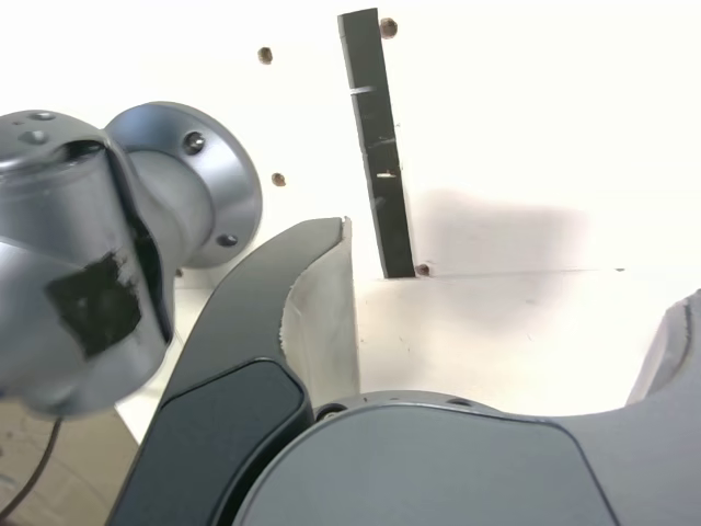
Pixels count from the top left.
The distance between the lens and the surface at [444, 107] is 217 millimeters.
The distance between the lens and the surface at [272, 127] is 240 millimeters.
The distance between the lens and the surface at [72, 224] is 156 millimeters.
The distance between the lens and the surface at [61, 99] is 255 millimeters.
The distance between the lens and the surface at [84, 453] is 2304 millimeters.
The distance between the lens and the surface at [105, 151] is 165 millimeters.
